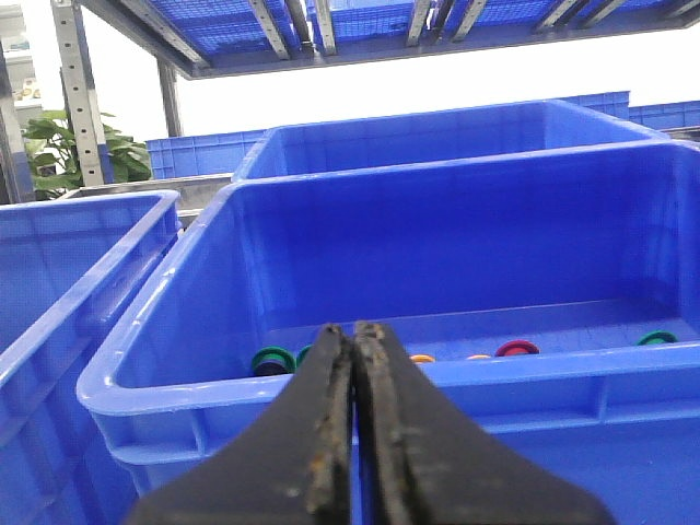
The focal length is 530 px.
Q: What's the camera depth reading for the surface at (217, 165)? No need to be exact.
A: 153 centimeters
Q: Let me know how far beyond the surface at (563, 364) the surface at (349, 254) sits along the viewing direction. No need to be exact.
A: 31 centimeters
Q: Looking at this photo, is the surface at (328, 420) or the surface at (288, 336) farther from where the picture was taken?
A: the surface at (288, 336)
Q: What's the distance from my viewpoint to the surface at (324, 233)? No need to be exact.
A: 51 centimeters
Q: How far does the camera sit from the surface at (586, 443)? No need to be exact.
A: 23 centimeters
